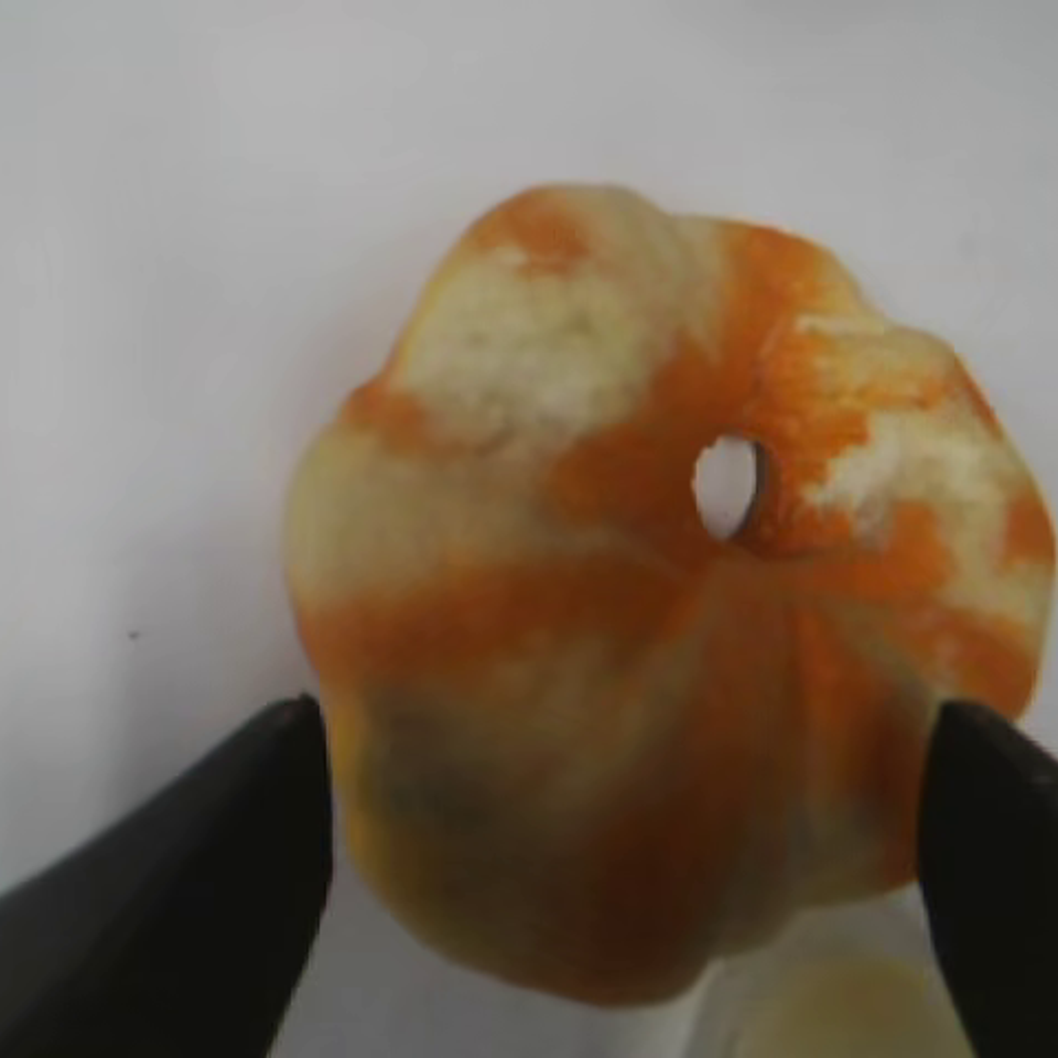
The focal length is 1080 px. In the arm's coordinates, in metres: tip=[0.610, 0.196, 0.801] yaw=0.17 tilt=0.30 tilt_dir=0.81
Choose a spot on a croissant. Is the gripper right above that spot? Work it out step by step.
Croissant: at (668, 596)
Going straight down, the gripper lands at: (628, 791)
Error right in the image ≈ 0.003 m
Error up in the image ≈ 0.024 m
Image right, in the arm's axes = (cos(yaw), sin(yaw)) = (cos(0.17), sin(0.17)) = (0.986, 0.169)
Image up, in the arm's axes = (-sin(yaw), cos(yaw)) = (-0.169, 0.986)
Move = error right · image right + error up · image up = 0.003 · (0.986, 0.169) + 0.024 · (-0.169, 0.986) = (-0.001, 0.024) m
Target = tip + move = (0.610, 0.196) + (-0.001, 0.024) = (0.609, 0.220) m
Distance to move = √((-0.001)² + 0.024²) = 0.024 m
Lined up (within 0.02 m)? 0.024 ≥ 0.02, so no
